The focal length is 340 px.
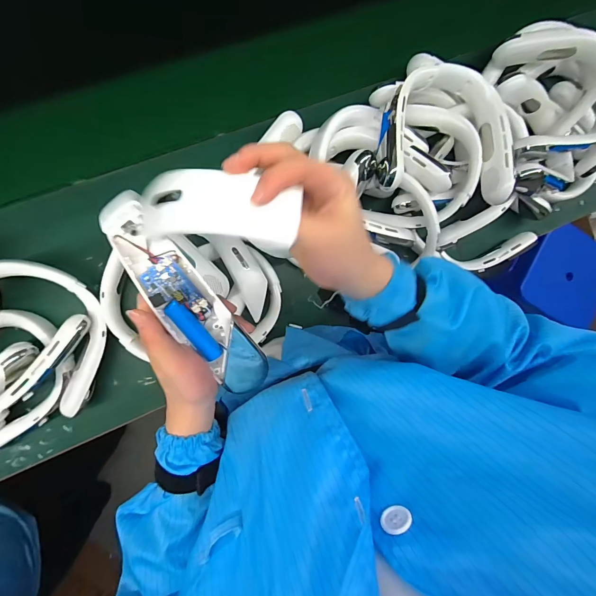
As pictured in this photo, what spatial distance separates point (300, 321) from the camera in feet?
1.84

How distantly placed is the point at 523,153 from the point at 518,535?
575 millimetres

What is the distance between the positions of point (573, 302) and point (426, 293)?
3.783ft

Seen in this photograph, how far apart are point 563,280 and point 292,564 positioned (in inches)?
53.09

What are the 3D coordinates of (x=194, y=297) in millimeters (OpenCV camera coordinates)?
(-91, 0, 298)

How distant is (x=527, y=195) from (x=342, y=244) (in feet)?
1.91

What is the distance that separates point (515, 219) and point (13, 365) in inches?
35.31

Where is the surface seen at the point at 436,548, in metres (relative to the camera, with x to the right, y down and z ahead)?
(0.078, 0.142, 0.191)

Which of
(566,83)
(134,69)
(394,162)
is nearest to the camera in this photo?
(394,162)

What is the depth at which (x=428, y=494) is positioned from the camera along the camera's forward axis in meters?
0.22

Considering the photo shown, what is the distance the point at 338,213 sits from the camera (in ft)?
0.76

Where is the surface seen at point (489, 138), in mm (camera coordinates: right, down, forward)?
(299, -250, 526)

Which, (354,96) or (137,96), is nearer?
(354,96)

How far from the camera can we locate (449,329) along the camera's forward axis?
293 mm

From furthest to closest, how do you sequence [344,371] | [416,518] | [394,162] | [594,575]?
[394,162] > [344,371] > [416,518] > [594,575]

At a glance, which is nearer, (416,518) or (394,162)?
(416,518)

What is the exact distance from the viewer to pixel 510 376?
30.4 centimetres

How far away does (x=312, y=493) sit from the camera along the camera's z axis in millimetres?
225

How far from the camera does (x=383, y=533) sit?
20.7cm

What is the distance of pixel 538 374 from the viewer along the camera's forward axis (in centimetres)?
29.3

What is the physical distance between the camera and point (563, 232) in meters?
1.08

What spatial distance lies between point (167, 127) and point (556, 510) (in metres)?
0.95
